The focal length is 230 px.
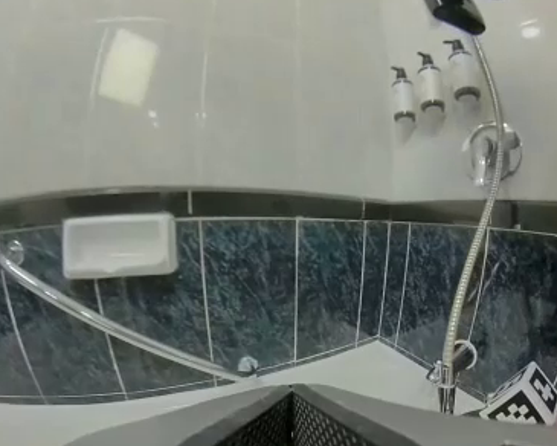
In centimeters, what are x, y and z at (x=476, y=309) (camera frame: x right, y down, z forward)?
(47.5, 18.6, 41.7)

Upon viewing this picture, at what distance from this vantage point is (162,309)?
0.457 m

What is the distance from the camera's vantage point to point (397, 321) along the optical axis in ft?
2.112

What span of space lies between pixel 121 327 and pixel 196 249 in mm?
217

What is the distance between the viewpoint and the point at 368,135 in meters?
0.664

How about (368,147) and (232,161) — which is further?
(368,147)

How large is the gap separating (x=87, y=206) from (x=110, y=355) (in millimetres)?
327

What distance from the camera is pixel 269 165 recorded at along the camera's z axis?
54.9 cm

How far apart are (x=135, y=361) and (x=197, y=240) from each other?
32.1cm

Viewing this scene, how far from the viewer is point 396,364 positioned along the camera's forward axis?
58.1cm

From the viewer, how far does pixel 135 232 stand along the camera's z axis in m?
0.425

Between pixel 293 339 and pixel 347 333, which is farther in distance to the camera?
pixel 347 333

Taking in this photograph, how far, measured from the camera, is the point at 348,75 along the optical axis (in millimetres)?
636

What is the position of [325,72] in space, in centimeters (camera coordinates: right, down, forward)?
(12.5, -42.5, 60.6)

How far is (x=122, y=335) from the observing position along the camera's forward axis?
0.351 meters

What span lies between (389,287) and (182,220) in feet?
2.123

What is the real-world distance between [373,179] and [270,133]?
1.094 ft

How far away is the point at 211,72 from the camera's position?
492 millimetres

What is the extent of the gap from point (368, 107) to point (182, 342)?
0.825 meters

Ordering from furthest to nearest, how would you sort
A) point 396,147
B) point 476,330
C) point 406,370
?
point 396,147 > point 406,370 > point 476,330

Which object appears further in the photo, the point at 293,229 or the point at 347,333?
the point at 347,333

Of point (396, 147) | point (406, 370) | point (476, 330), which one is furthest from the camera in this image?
point (396, 147)

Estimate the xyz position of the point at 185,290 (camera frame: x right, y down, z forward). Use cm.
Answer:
(-20.7, 14.4, 47.8)
